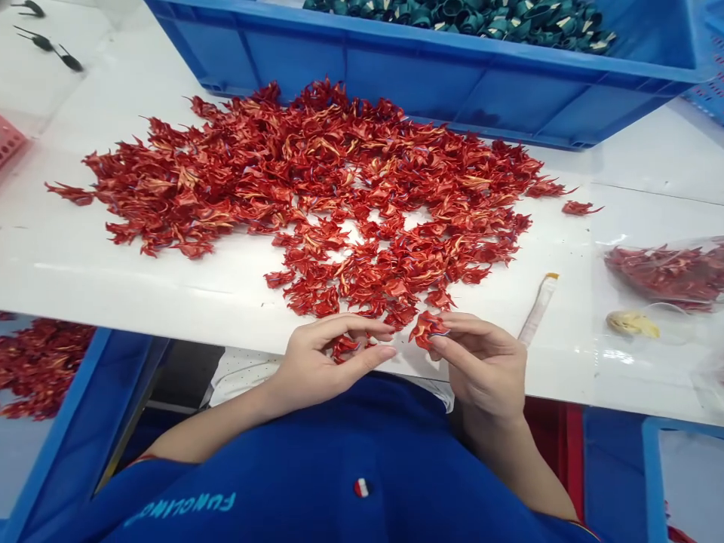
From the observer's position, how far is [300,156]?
27.5cm

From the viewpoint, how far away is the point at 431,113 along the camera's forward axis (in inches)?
13.75

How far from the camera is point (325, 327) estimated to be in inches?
7.32

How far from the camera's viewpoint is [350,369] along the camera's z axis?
177 mm

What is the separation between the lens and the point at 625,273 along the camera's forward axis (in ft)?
1.01

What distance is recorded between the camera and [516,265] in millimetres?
312

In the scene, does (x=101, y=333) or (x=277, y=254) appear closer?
(x=277, y=254)

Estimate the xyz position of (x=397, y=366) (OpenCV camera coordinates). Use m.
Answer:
(0.038, 0.140, 0.263)

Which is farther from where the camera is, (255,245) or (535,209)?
(535,209)

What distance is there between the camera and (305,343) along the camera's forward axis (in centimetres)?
18.1

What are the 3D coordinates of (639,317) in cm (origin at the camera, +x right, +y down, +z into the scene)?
(31.1, 6.9, 28.4)

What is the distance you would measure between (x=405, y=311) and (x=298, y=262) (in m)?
0.14

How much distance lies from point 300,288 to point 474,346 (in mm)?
190

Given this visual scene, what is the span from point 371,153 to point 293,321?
30.5 cm

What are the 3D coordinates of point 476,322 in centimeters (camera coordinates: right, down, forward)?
(9.4, 5.7, 20.2)

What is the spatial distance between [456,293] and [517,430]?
16.8 centimetres

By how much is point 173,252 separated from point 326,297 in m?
0.20

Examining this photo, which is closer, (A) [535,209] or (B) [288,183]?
(B) [288,183]

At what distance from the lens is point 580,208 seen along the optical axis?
334 millimetres

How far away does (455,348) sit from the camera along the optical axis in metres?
0.19

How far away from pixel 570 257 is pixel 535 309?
0.377 ft
